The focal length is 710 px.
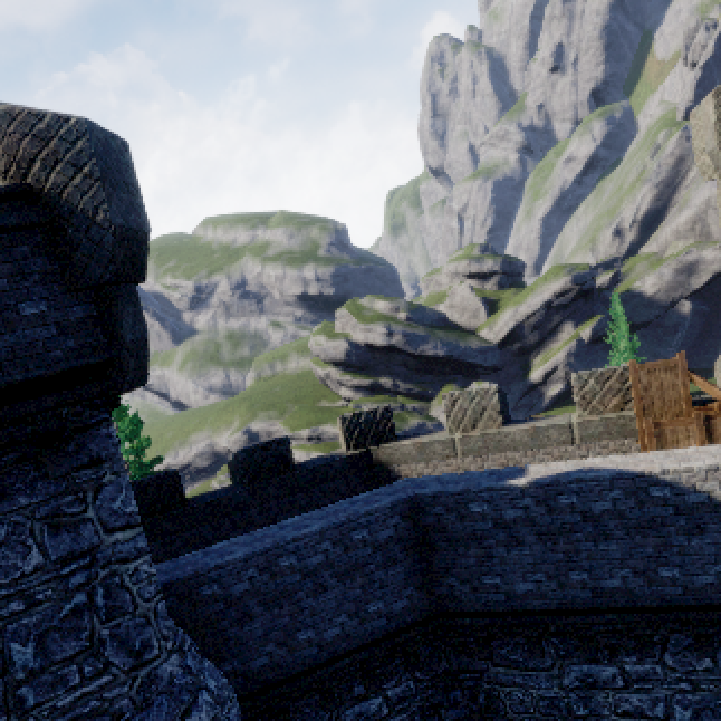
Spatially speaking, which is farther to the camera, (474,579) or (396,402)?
(396,402)

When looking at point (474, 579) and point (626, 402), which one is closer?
point (474, 579)

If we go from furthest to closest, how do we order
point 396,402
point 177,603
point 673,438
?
point 396,402, point 673,438, point 177,603

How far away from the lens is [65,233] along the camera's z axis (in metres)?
8.38

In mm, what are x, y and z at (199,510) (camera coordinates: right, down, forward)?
(-3769, 3524, 15962)

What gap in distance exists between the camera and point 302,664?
1268 centimetres

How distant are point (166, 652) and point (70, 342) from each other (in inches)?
178

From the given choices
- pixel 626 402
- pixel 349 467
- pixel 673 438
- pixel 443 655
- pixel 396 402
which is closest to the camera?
pixel 443 655

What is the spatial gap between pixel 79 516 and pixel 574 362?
222 ft

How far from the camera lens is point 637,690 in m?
13.7

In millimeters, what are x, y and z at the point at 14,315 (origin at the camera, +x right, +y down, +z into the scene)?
(-3995, -481, 8002)

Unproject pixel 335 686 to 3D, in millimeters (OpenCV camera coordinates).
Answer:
(-508, 6573, 13547)

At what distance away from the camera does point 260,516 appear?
16.7 m

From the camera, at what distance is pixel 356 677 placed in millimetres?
13755

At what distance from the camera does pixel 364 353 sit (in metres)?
72.7

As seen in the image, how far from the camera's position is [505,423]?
1785 centimetres

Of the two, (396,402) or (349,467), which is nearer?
(349,467)

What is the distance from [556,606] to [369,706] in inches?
169

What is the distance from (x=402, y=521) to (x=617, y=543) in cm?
384

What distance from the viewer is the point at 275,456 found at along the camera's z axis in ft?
56.2

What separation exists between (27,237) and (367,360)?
6506 centimetres

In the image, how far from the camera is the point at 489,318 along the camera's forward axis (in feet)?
251

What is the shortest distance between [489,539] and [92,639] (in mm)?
7710
